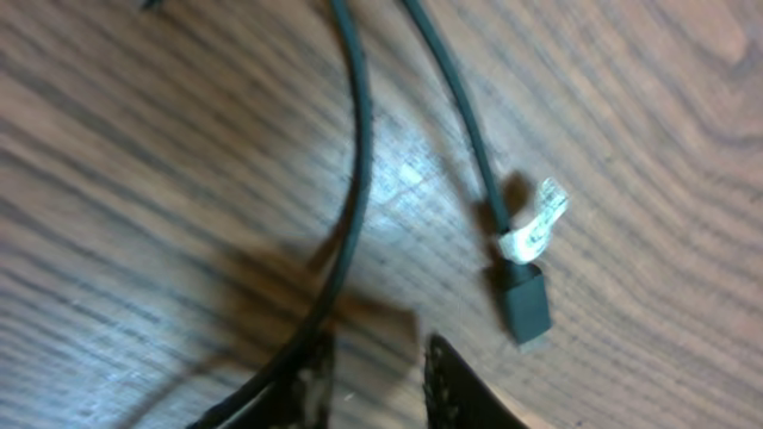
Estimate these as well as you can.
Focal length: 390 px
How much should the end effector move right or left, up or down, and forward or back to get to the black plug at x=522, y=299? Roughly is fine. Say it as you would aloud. Four centimetres right, one centimetre up and one centimetre forward.
